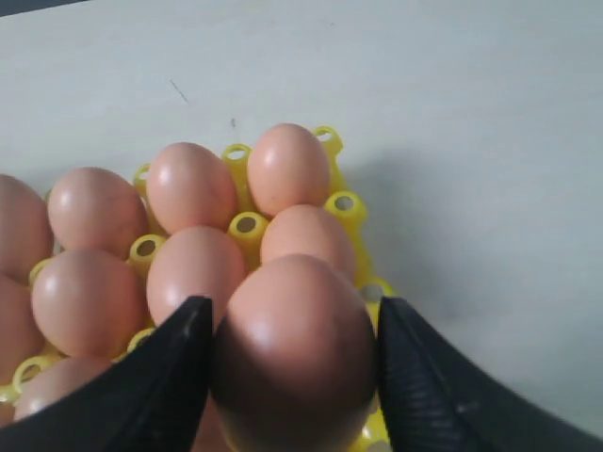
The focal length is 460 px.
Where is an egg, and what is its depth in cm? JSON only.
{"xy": [294, 369], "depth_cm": 9.8}
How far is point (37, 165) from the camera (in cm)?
32.1
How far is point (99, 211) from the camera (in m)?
0.22
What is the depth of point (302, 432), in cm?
9.9
